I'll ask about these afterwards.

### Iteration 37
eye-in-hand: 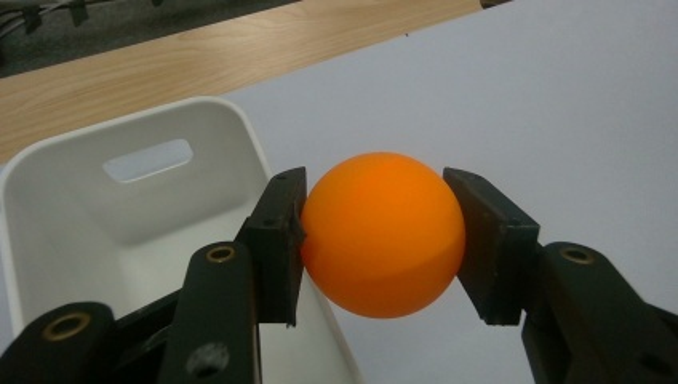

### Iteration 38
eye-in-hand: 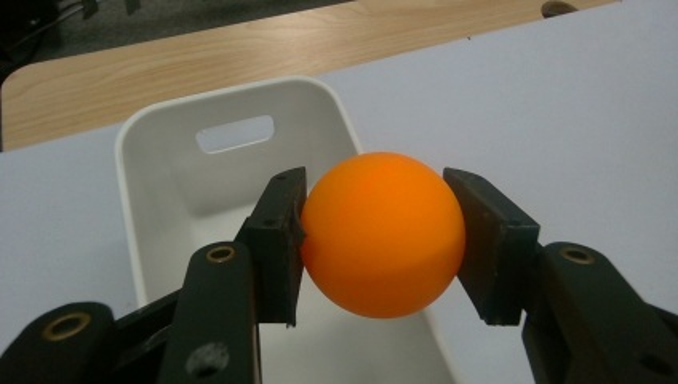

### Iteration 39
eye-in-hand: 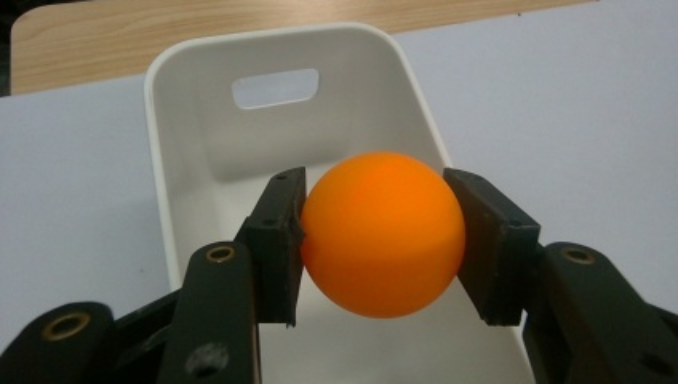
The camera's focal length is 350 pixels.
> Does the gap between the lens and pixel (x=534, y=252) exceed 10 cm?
no
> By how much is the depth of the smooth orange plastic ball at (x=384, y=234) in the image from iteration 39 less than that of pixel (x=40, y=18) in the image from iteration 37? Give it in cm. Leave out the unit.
125.4
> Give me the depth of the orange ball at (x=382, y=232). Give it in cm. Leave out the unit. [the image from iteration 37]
8.0
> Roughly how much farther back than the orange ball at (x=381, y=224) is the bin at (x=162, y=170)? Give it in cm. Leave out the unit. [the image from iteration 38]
9.8
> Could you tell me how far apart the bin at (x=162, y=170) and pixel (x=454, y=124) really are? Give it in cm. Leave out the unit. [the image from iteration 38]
22.3
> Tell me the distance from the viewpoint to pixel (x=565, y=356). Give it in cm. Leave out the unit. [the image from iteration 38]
6.5
